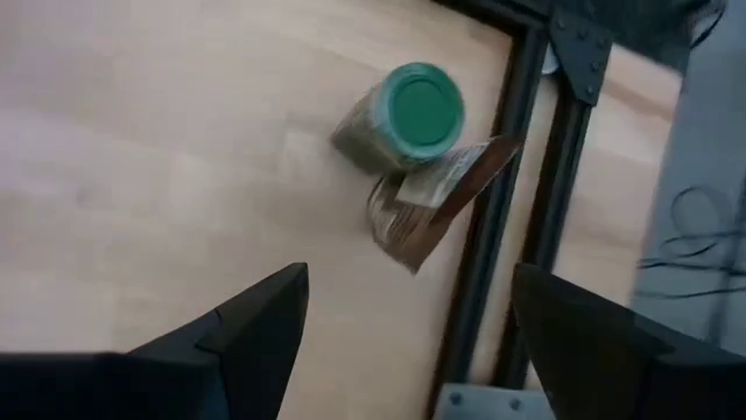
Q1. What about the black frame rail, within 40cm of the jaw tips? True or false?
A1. True.

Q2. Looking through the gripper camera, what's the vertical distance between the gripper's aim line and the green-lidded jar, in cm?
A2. 3.1cm up.

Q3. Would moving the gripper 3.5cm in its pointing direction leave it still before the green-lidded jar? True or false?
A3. True.

